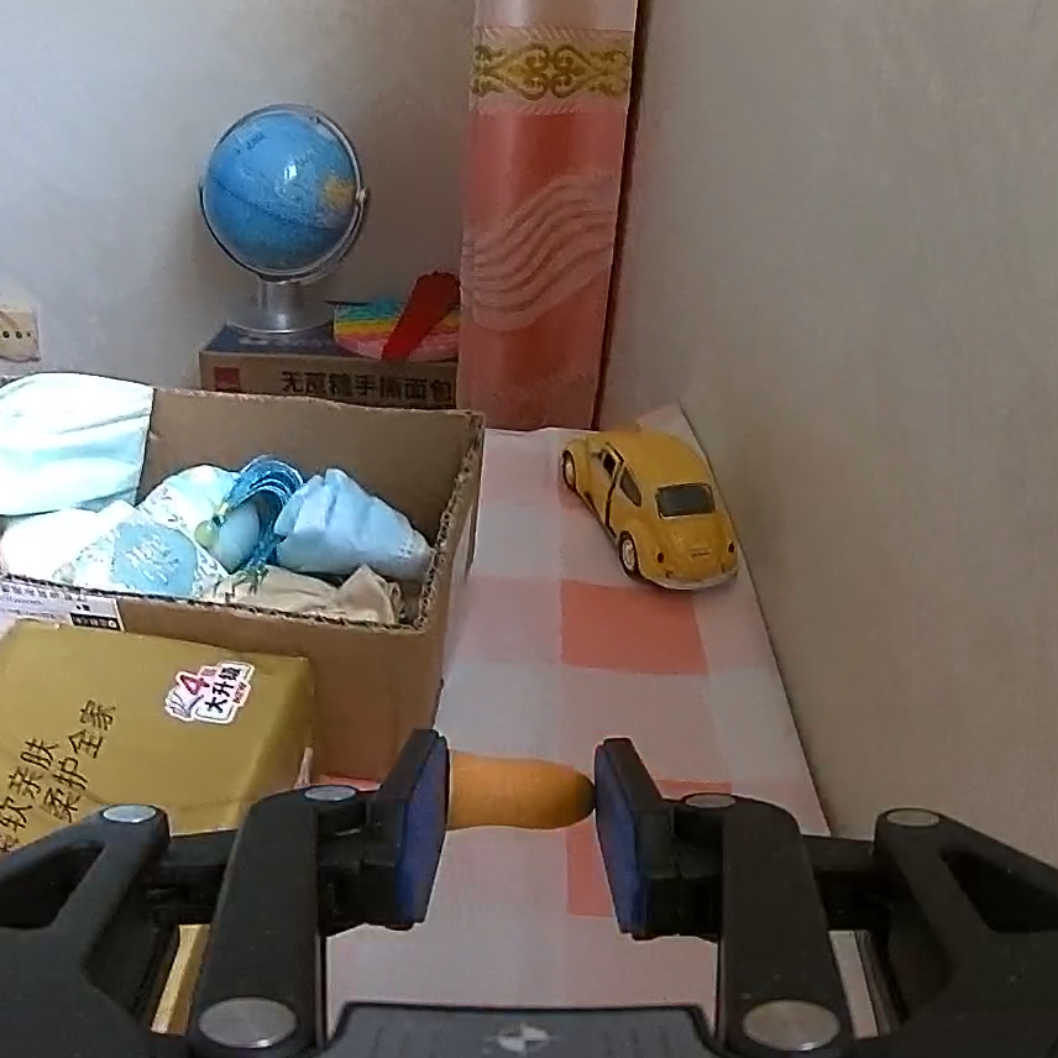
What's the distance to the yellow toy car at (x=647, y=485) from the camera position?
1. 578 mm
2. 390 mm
2. 390 mm

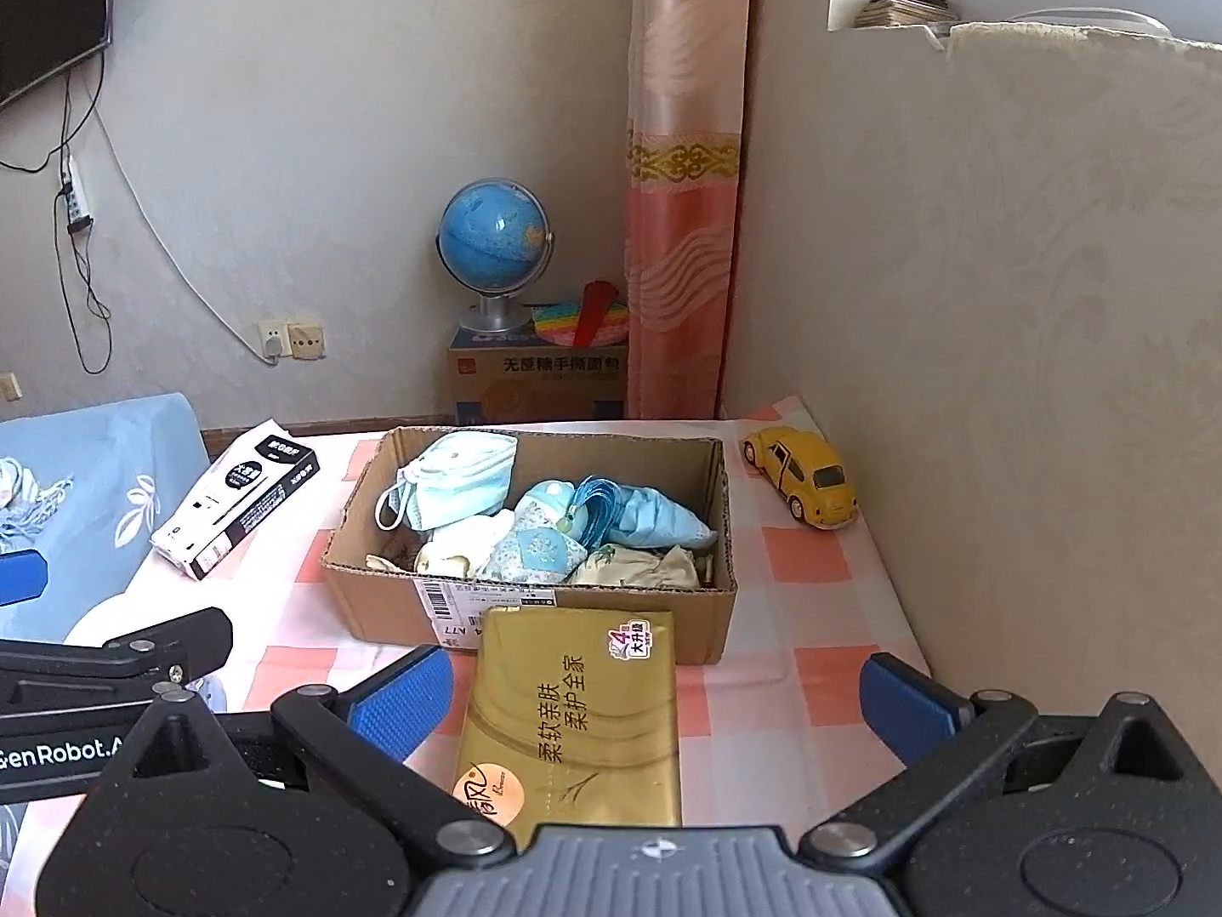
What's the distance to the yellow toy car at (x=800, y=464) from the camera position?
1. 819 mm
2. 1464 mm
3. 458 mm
3. 458 mm

